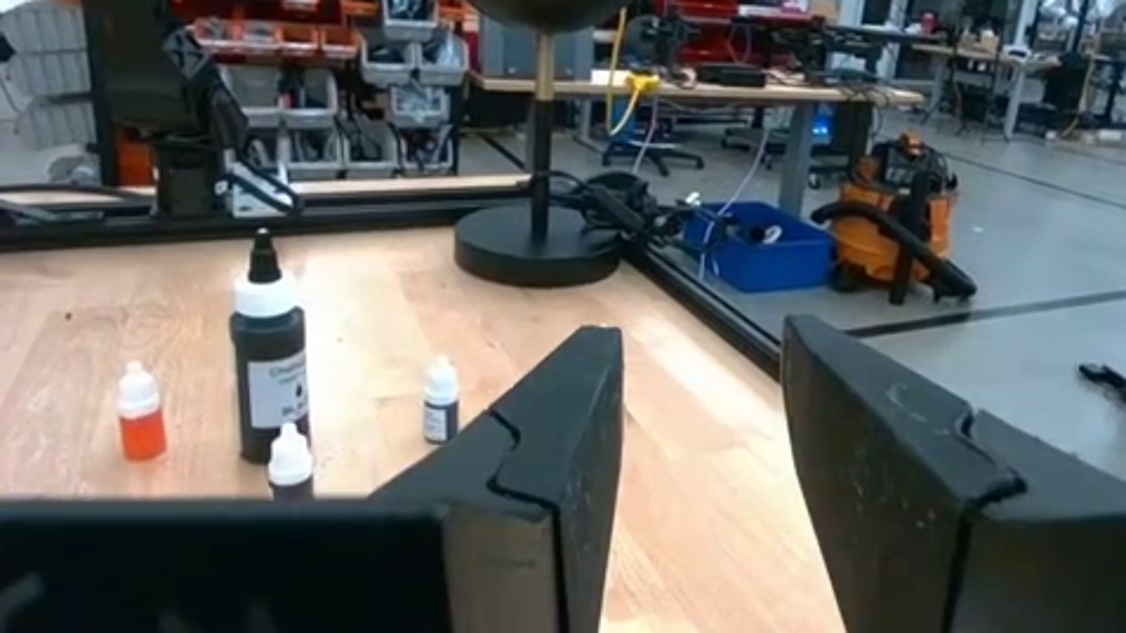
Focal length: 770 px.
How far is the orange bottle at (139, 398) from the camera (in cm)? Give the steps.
Physical size ≈ 5.1 cm
Edge pixels: (135, 362), (146, 461)
Apparent size = √((146 − 135)² + (461 − 362)²) = 100 px
Depth = focal length × physical size / apparent size = 770 × 5.1 / 100 = 39.3 cm
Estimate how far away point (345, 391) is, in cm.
46.0
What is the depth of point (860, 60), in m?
4.41
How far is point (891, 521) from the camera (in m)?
0.07
